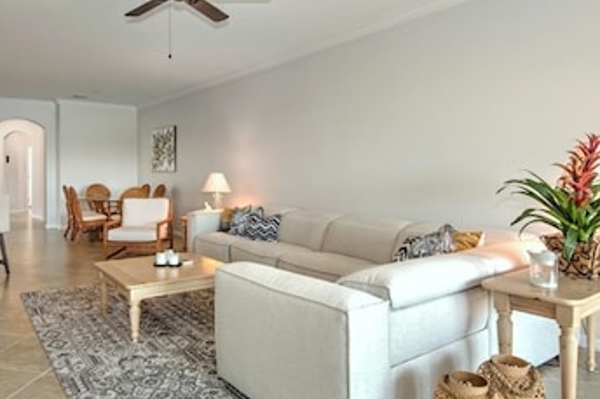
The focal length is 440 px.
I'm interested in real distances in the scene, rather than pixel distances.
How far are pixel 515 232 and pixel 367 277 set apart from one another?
193 cm

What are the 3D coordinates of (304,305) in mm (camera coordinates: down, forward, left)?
(421, 1840, -1)

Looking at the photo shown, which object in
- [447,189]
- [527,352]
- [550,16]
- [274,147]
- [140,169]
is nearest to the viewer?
[527,352]

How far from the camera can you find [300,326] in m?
1.86

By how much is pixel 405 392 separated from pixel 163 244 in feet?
13.7

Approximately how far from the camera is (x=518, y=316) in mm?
2644

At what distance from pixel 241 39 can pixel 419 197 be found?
96.3 inches

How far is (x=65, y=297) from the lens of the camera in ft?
12.8

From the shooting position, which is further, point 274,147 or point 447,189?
point 274,147

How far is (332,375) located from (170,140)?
6817 mm

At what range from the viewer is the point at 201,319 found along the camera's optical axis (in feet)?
11.4

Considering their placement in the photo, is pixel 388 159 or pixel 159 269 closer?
pixel 159 269

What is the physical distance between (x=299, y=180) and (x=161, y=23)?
91.6 inches

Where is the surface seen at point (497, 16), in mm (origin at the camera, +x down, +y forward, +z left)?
(-1395, 3504, -1457)

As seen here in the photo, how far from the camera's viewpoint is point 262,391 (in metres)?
2.14

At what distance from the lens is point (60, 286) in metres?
4.25

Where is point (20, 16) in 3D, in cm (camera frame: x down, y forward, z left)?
(-167, 364, 256)

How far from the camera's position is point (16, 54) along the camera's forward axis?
484 centimetres

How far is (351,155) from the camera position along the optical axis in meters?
4.66

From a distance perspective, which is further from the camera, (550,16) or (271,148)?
(271,148)

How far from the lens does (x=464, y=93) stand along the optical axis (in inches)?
147

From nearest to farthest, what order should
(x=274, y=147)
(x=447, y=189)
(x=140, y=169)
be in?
(x=447, y=189), (x=274, y=147), (x=140, y=169)

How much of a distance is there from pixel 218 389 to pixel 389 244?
193cm
